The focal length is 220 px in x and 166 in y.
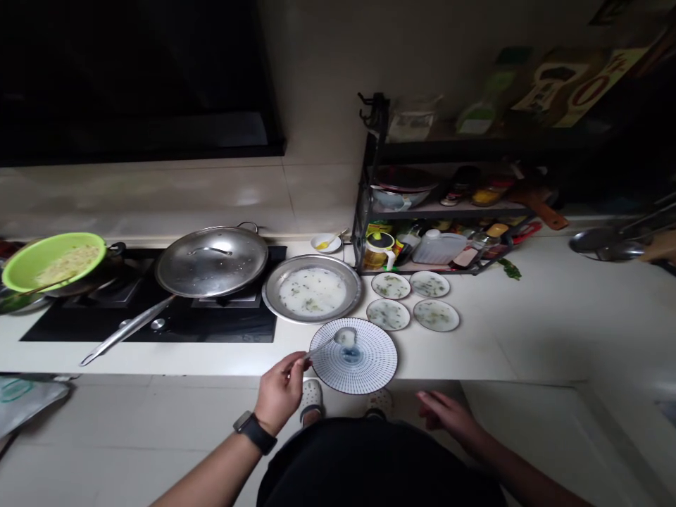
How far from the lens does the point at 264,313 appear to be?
26.17 inches

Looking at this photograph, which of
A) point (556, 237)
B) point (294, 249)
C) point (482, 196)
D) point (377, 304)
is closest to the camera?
point (482, 196)

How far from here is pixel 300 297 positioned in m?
0.687

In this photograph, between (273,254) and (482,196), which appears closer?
(482,196)

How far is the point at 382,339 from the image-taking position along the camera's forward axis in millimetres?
558

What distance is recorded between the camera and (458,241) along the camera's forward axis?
26.94 inches

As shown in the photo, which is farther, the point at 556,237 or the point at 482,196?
the point at 556,237

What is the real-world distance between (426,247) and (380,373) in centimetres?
46.9

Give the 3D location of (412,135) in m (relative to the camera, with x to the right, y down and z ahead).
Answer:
(0.137, -0.289, 0.420)

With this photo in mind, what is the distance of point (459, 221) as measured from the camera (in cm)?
73.5

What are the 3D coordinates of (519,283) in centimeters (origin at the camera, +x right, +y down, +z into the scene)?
(59.3, 13.0, 77.8)

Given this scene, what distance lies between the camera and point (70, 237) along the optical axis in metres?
0.642

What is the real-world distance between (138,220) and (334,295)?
101.1 centimetres

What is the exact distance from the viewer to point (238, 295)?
2.307 ft

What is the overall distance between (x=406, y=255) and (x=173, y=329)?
85.5 centimetres

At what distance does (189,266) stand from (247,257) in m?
0.160

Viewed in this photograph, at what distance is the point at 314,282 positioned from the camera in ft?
2.372

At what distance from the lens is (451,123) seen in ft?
1.517

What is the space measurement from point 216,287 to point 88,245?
559mm

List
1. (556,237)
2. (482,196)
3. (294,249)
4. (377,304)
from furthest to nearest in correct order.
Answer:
(556,237), (294,249), (377,304), (482,196)

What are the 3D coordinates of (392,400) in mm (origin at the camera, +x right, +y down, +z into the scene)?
(284, 1022, 1175)

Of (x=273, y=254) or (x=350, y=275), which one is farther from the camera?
(x=273, y=254)

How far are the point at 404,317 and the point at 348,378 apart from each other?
25.1 centimetres
